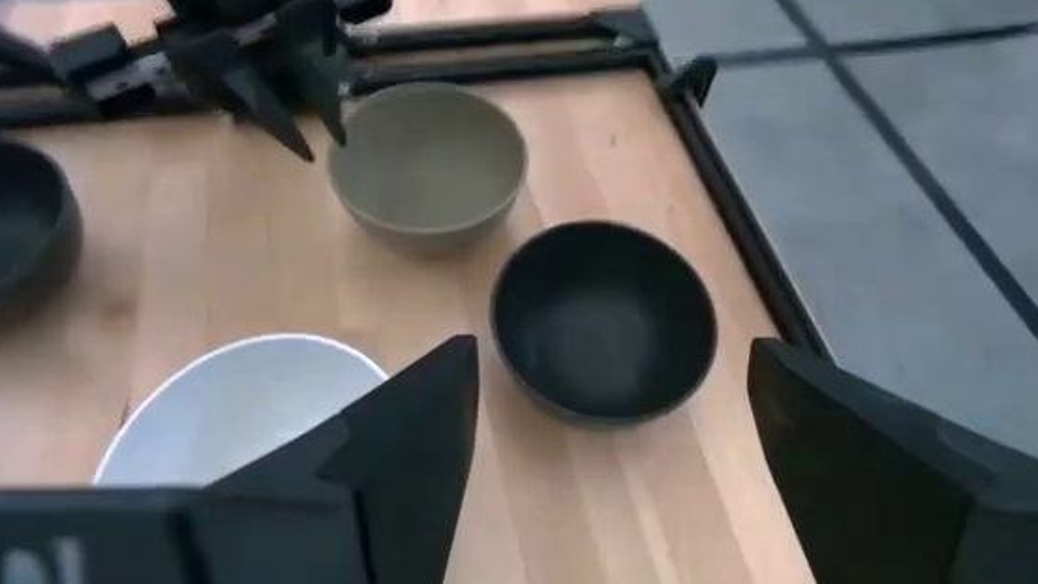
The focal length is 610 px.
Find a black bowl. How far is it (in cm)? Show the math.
Location: (605, 318)
Opposite edges: (502, 270), (707, 373)
Apparent size = sqrt((707 - 502)^2 + (373 - 270)^2) = 229 px
True size ≈ 15.8 cm
Distance from the camera = focal length * true size / apparent size = 610 * 15.8 / 229 = 42.1 cm
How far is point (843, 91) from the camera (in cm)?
199.6
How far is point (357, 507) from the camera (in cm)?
6.0
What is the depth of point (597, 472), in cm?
42.1
